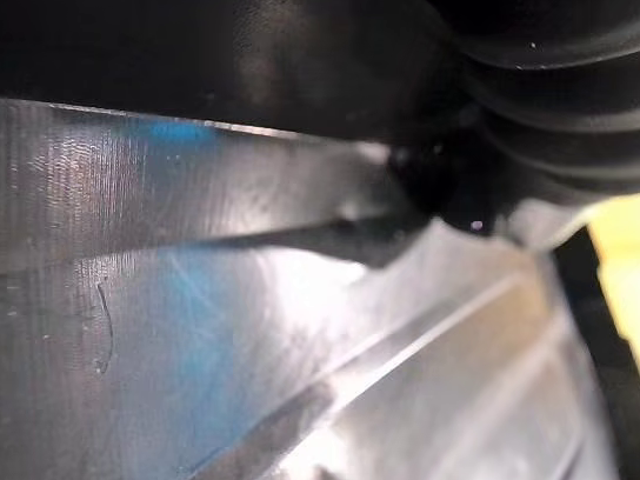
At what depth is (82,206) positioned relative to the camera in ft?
0.240

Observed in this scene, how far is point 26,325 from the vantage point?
2.70 inches

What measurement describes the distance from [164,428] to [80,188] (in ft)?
0.183

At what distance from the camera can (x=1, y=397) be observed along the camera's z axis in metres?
0.065

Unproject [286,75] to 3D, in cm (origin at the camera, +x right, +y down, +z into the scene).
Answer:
(-0.8, -4.2, 9.2)

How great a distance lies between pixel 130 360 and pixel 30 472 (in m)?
0.025

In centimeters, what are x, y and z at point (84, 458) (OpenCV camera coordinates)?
(-4.7, 4.4, 7.0)

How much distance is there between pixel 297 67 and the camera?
91 millimetres

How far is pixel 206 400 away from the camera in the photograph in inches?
3.42

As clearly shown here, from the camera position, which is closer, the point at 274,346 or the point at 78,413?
the point at 78,413

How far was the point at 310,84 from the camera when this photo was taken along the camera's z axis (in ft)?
0.314

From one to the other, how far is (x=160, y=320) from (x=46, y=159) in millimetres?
40

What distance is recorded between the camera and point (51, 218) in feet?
0.230

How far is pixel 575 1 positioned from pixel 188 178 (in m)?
0.080

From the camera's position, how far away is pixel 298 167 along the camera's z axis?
0.347 feet

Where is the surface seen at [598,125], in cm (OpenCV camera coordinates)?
(5.0, -2.0, 6.4)

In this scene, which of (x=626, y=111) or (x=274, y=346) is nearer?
(x=626, y=111)

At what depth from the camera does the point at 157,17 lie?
2.91 inches

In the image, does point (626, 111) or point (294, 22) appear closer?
point (626, 111)

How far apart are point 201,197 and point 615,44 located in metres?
0.083
